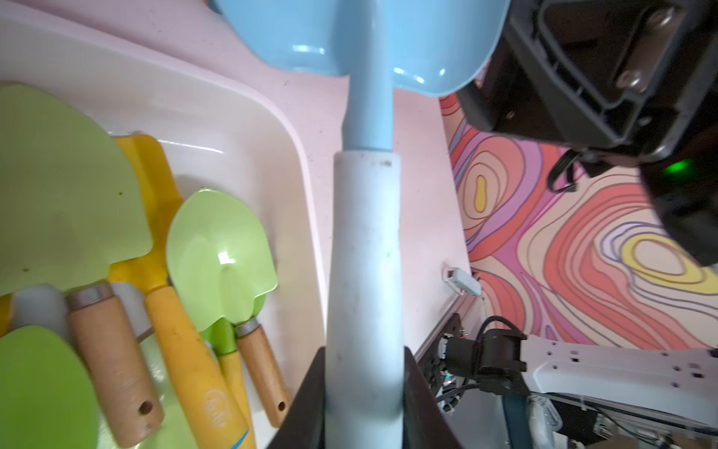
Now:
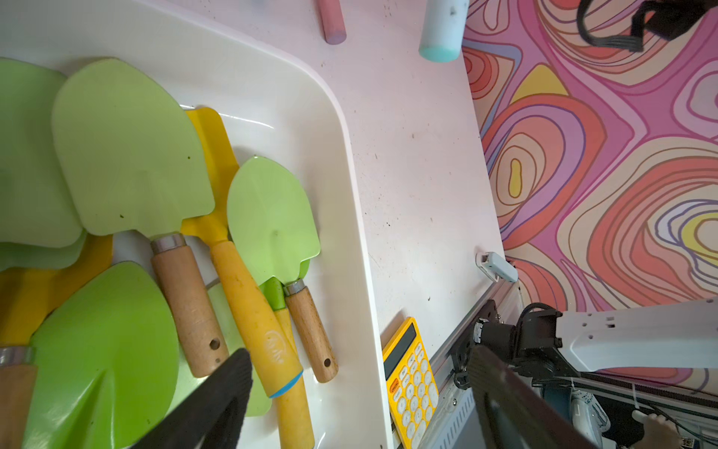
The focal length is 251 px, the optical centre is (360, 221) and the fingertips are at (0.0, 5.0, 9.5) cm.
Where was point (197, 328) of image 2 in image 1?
[123, 393]
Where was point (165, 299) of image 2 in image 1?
[82, 364]
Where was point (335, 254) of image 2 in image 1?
[293, 288]
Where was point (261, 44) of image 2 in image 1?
[205, 73]
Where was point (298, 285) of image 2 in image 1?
[250, 325]
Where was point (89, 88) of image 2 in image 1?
out of view
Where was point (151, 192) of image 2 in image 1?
[68, 237]
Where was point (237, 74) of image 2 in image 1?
[179, 101]
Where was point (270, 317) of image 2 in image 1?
[212, 373]
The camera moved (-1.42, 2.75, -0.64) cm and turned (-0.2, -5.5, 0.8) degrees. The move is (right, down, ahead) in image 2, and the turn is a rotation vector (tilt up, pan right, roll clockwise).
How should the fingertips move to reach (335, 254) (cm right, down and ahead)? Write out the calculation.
Same point in image 1: (293, 288)
Lens distortion: small
With the camera's turn undone = (293, 288) rotated by (0.2, 5.5, -0.8) degrees = (319, 286)
Parallax in y = 286 - 254 = 32 px
Pixels from centre = 286 - 221 = 65 px
Depth = (focal length × move down - pixels from centre × move ahead) / parallax = (251 × 2.75 - 65 × (-0.64)) / 32 = (690.25 - (-41.6)) / 32 = 731.85 / 32 = 22.9 cm
Right of the camera ≈ -2.3 cm
Down from the camera ≈ 2.8 cm
From the fingertips = (right, down, depth) - fingertips = (-2.3, 2.8, 22.9) - (0.0, 5.0, 9.5) = (-2.3, -2.2, 13.4) cm
Would the fingertips close on that exact spot? no
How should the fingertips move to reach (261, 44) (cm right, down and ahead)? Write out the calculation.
Same point in image 1: (205, 73)
Lens distortion: small
With the camera's turn undone = (205, 73) rotated by (0.2, 5.5, -0.8) degrees = (234, 81)
Parallax in y = 81 - 44 = 37 px
Pixels from centre = 81 - 221 = -140 px
Depth = (focal length × move down - pixels from centre × move ahead) / parallax = (251 × 2.75 - (-140) × (-0.64)) / 37 = (690.25 - 89.6) / 37 = 600.65 / 37 = 16.2 cm
Right of the camera ≈ -6.4 cm
Down from the camera ≈ -10.7 cm
From the fingertips = (right, down, depth) - fingertips = (-6.4, -10.7, 16.2) - (0.0, 5.0, 9.5) = (-6.4, -15.7, 6.7) cm
Would the fingertips close on that exact spot? no
